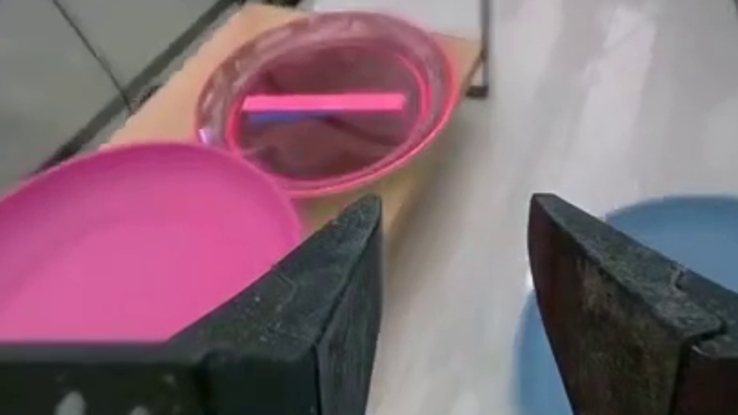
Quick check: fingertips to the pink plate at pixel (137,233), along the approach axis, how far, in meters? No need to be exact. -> 0.15 m
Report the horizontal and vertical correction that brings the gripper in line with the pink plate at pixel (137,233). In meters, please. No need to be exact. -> left: 0.14 m / down: 0.09 m
